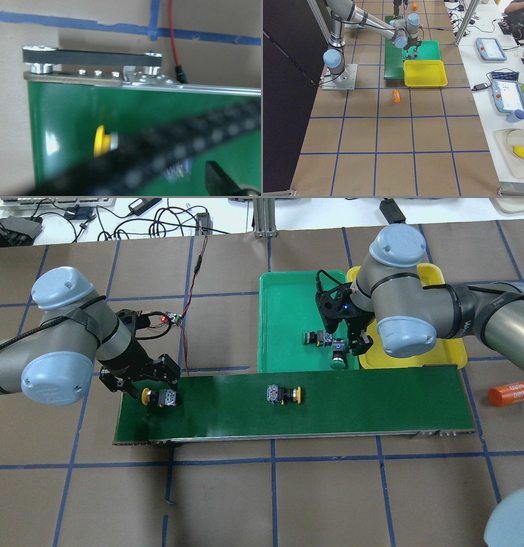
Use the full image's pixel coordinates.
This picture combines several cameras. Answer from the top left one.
Compute the left/right, up/down and forward/back components of the move to the yellow cap at pixel (102, 140), in the hand frame. Don't use digits.

Left: four centimetres, up: two centimetres, forward: zero centimetres

